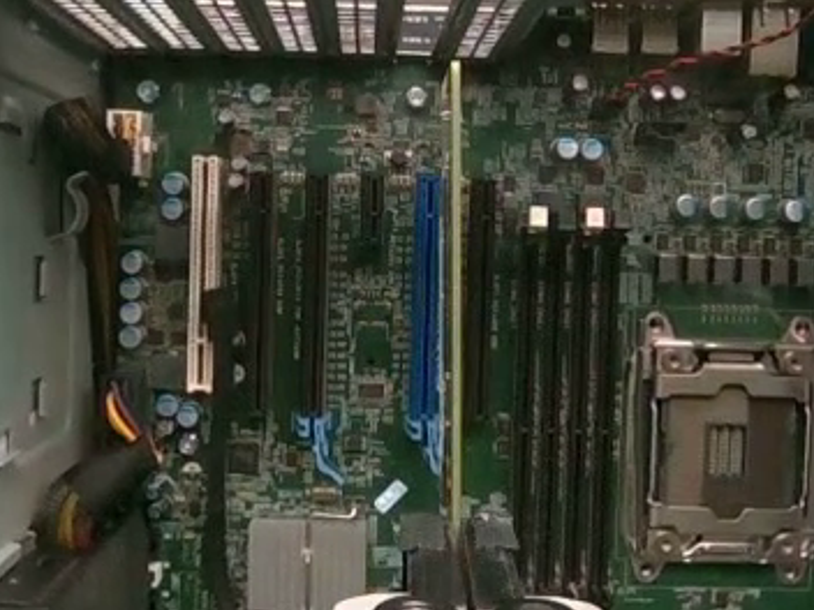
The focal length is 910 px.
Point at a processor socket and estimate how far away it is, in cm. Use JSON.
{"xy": [724, 463], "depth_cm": 34.2}
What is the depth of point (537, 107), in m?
0.341
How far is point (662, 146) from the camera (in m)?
0.341
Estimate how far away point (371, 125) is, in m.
0.340
